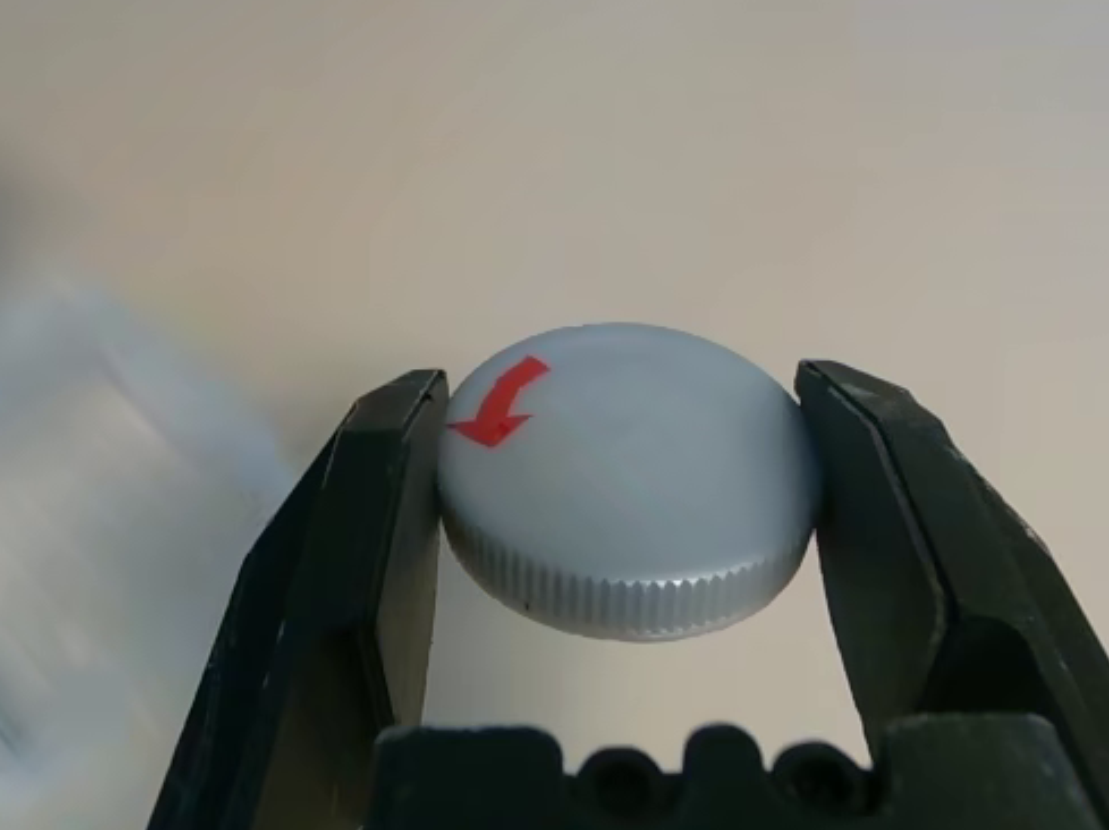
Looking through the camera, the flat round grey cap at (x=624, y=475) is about 0.109 m away.
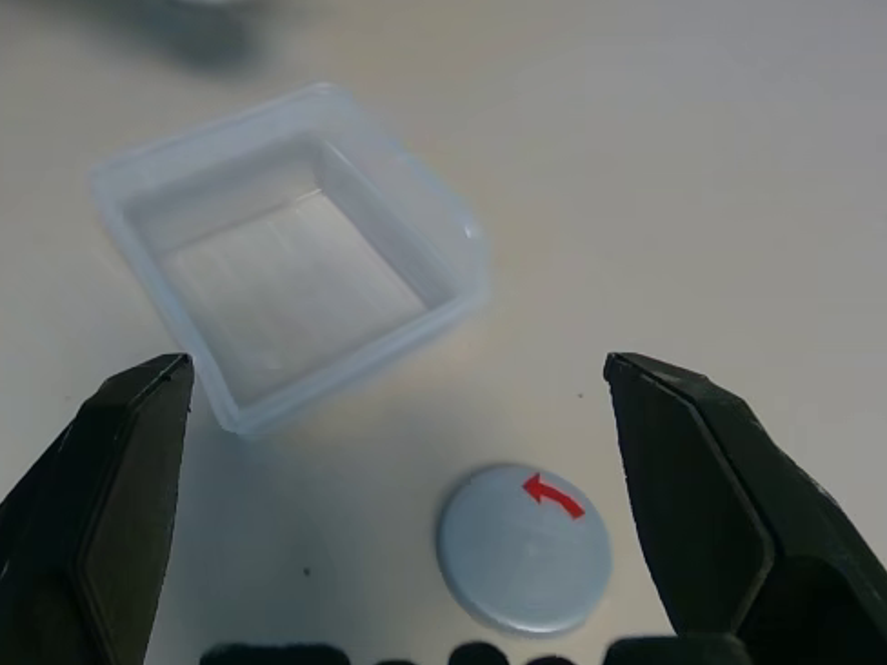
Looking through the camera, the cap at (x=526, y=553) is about 0.218 m away.
